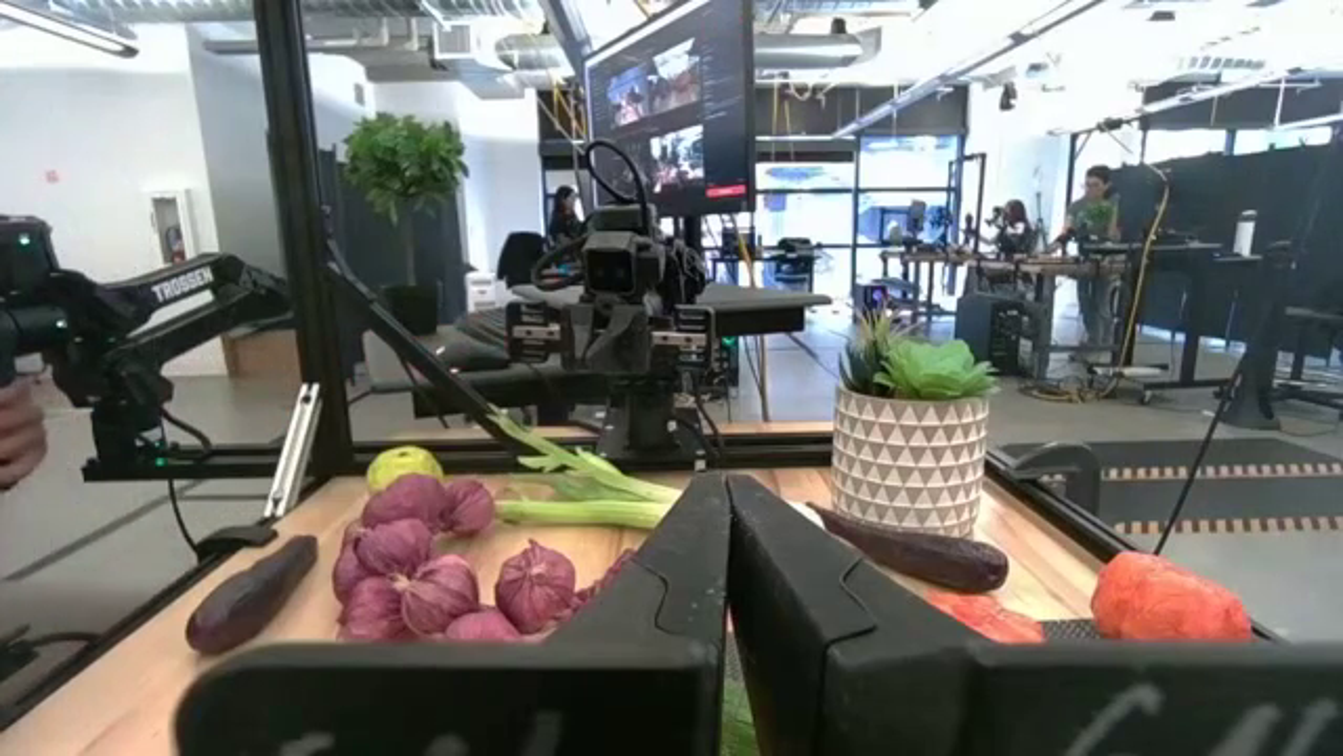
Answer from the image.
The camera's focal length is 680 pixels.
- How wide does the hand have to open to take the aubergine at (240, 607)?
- 4.1 centimeters
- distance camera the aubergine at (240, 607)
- 45.0 centimeters
